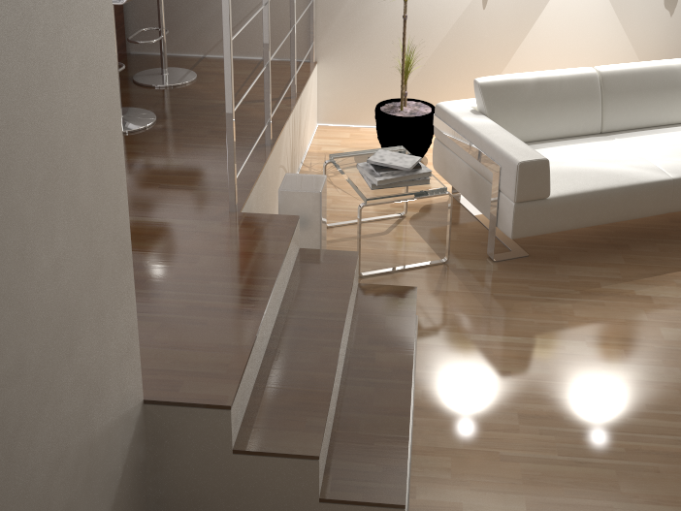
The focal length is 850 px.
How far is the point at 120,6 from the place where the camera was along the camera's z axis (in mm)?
5411

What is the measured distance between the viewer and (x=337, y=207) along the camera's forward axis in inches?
183

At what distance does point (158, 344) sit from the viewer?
108 inches

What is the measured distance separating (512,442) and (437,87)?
3056 mm

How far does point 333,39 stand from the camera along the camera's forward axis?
5479mm

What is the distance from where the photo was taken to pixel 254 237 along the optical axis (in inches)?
133

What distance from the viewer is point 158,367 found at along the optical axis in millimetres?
2655

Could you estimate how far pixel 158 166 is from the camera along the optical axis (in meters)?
3.99

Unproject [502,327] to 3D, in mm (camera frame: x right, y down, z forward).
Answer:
(684, 296, 3657)

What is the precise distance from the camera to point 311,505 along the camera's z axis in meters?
2.64

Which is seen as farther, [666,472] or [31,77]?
[666,472]

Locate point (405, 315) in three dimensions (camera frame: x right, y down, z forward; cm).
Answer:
(26, 23, 345)

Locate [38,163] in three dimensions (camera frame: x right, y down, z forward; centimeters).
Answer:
(-60, -18, 170)

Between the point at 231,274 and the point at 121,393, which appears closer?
the point at 121,393

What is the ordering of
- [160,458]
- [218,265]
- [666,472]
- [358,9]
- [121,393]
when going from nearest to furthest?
1. [121,393]
2. [160,458]
3. [666,472]
4. [218,265]
5. [358,9]

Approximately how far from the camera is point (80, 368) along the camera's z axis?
2.03 m

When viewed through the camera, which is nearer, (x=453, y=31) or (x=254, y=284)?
(x=254, y=284)

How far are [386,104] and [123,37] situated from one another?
183 centimetres

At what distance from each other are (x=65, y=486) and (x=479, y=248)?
2.64 metres

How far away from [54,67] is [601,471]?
2176mm

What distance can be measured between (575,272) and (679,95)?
1.39 meters

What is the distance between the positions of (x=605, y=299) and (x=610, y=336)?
299mm

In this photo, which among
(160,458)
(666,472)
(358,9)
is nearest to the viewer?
(160,458)
